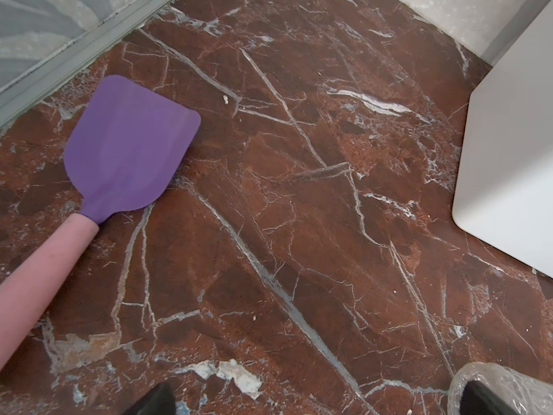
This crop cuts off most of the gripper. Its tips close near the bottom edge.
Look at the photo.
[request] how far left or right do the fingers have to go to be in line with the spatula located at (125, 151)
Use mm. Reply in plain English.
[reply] I need to move sideways to line up with the spatula located at (125, 151), and the move is 134 mm to the left.
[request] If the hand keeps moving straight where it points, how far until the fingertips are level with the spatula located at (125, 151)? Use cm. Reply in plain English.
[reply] Measured along the approach axis, the fingertips are short of the spatula located at (125, 151) by 14.8 cm.
